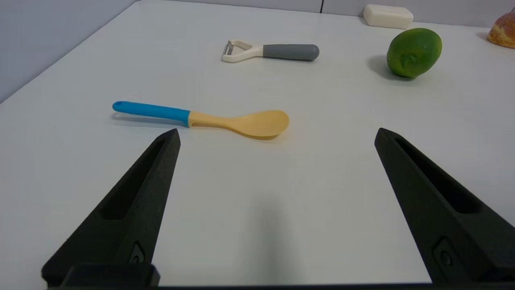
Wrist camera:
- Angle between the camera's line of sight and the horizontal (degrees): 44
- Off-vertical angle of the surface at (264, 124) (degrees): 80
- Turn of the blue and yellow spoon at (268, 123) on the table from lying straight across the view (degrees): 3
